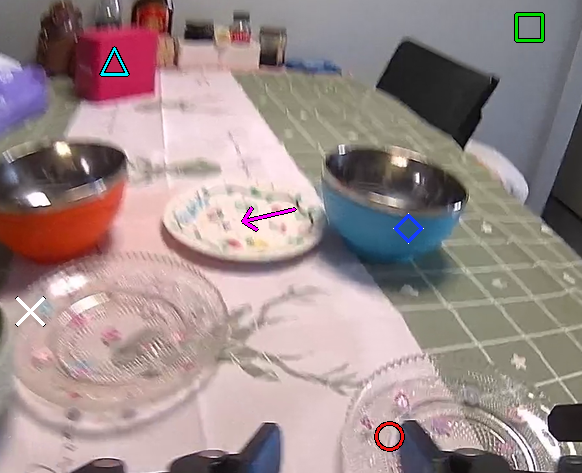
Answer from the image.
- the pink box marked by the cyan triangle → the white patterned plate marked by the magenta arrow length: 487 millimeters
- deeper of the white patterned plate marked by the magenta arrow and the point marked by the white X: the white patterned plate marked by the magenta arrow
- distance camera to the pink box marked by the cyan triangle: 743 millimeters
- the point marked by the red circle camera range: 252 millimeters
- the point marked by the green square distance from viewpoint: 1290 millimeters
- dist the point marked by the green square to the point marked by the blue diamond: 1305 millimeters
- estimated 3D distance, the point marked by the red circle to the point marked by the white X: 261 millimeters
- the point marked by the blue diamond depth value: 371 millimeters
